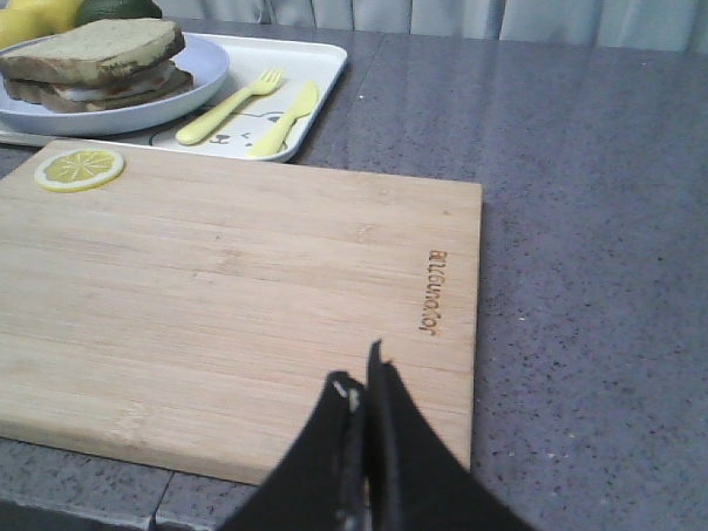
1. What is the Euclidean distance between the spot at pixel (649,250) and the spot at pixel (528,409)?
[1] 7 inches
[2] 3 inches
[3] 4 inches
1
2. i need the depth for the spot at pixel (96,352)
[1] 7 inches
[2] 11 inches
2
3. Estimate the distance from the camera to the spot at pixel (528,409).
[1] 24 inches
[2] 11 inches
2
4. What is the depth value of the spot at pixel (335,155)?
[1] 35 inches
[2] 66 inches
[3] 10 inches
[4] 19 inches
4
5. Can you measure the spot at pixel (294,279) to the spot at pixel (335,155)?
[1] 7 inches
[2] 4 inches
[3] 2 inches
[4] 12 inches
1
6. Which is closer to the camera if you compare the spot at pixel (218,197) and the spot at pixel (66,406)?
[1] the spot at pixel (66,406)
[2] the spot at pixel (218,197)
1
